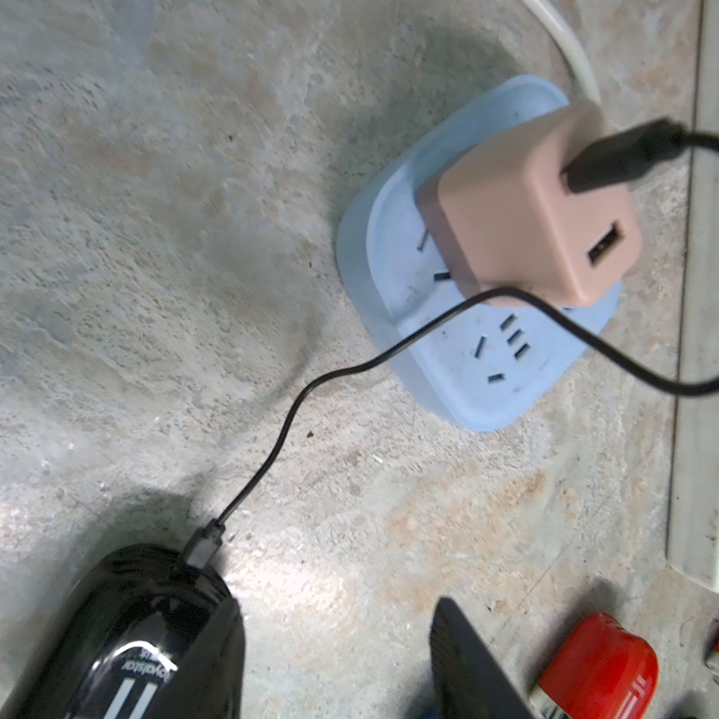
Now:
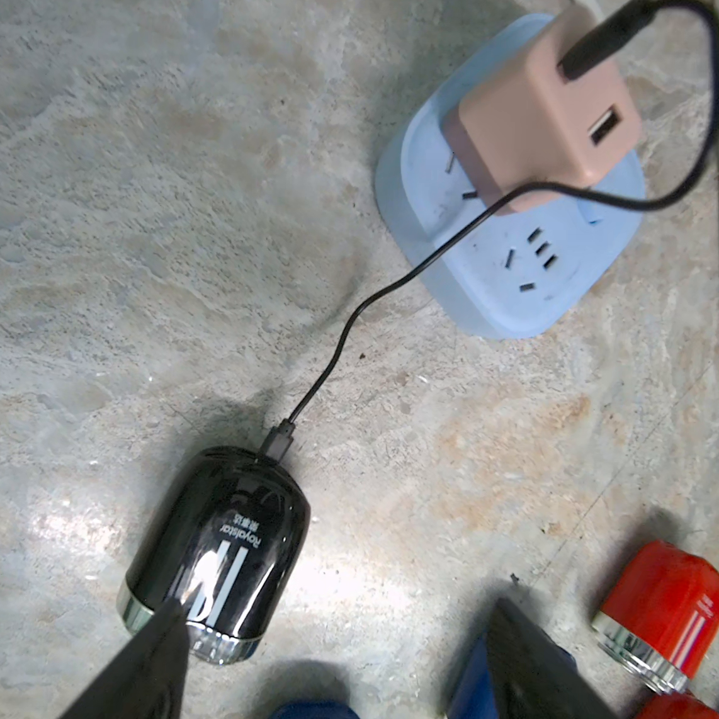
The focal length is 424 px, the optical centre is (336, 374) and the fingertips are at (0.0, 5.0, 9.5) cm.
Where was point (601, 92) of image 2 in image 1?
[605, 207]
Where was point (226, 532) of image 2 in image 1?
[129, 669]
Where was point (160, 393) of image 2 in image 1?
[58, 481]
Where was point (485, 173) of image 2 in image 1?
[463, 262]
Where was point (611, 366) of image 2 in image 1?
[568, 442]
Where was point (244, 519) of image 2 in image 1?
[154, 651]
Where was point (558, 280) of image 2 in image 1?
[529, 370]
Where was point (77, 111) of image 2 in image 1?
out of view
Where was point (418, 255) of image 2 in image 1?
[381, 334]
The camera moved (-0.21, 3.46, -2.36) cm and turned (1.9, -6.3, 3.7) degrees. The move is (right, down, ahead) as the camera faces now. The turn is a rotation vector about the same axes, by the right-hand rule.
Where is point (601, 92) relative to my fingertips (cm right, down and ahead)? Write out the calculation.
Same point in image 1: (605, 207)
Lens distortion: small, but non-square pixels can throw off triangulation
Estimated depth ≈ 11.6 cm
Right of the camera ≈ 7.3 cm
Down from the camera ≈ -7.2 cm
From the fingertips = (right, down, depth) - fingertips = (7.3, -7.2, 11.6) - (0.0, 5.0, 9.5) = (7.3, -12.2, 2.1) cm
Between the fingers? no
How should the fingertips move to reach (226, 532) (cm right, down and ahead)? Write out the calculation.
Same point in image 1: (129, 669)
Lens distortion: small
With the camera's turn undone = (129, 669) rotated by (-1.9, 6.3, -3.7) degrees = (199, 688)
Parallax in y = 688 - 532 = 156 px
Pixels from centre = 688 - 374 = 314 px
Depth = (focal length * move down - pixels from centre * move ahead) / parallax = (424 * 3.46 - 314 * (-2.36)) / 156 = (1467.04 - (-741.04)) / 156 = 2208.08 / 156 = 14.2 cm
Right of the camera ≈ -3.7 cm
Down from the camera ≈ 5.0 cm
From the fingertips = (right, down, depth) - fingertips = (-3.7, 5.0, 14.2) - (0.0, 5.0, 9.5) = (-3.7, 0.0, 4.7) cm
Between the fingers? no
